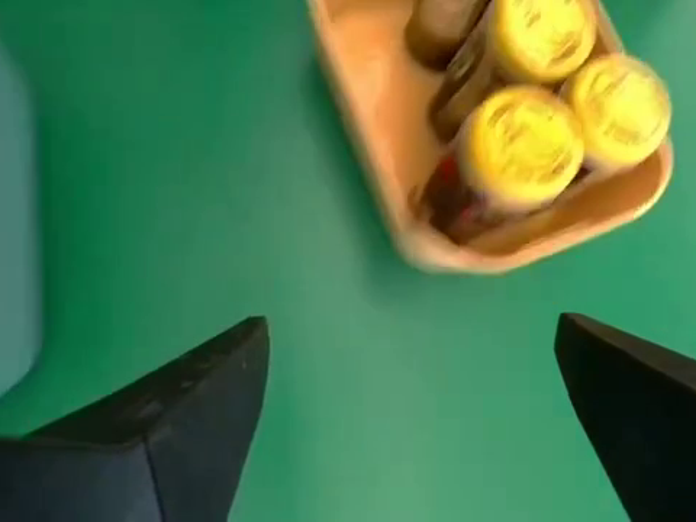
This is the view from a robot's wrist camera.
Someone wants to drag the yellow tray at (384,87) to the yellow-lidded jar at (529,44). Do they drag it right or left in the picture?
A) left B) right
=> B
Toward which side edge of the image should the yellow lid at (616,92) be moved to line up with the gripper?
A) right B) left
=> B
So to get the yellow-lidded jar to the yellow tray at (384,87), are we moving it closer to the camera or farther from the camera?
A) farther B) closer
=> A
